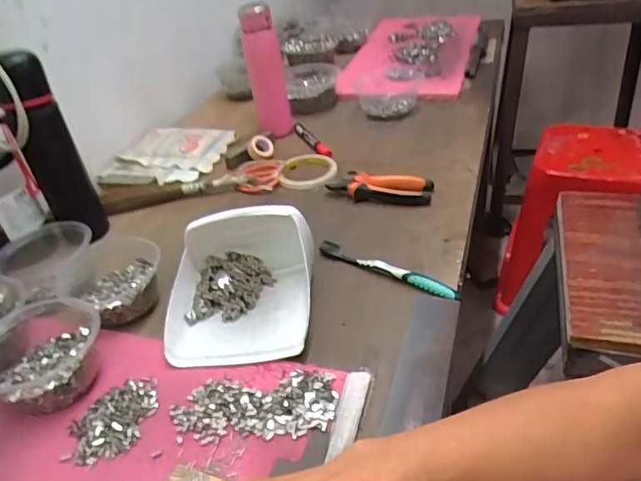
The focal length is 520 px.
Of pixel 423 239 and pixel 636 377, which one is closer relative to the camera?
pixel 636 377

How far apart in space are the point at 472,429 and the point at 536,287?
1.851 ft

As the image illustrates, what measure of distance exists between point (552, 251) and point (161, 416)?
611 millimetres

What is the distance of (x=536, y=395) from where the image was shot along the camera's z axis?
370 millimetres

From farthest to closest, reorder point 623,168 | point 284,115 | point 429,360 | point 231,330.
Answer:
1. point 623,168
2. point 284,115
3. point 231,330
4. point 429,360

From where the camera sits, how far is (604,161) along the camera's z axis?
49.11 inches

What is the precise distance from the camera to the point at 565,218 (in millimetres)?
709

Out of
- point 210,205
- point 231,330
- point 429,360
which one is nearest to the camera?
point 429,360

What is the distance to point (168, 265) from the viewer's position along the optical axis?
66.0 centimetres

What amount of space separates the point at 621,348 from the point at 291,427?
1.158 feet

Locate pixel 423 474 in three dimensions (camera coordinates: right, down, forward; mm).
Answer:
(65, 148, 329)

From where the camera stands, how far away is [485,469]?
1.102 feet

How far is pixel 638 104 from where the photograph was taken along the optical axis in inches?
62.31

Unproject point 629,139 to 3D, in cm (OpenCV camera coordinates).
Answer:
(77.5, -25.3, 130.5)

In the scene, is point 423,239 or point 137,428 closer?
point 137,428

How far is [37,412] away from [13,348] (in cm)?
9.6

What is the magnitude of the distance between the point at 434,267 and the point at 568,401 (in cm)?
26.7

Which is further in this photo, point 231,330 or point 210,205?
point 210,205

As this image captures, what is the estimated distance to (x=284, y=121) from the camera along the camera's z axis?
98.9 centimetres

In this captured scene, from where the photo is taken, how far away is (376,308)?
1.857ft

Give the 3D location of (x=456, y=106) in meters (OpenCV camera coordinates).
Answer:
(0.256, -0.251, 0.978)

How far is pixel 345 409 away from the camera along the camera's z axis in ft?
1.491

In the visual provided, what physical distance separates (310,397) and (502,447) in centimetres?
17.7
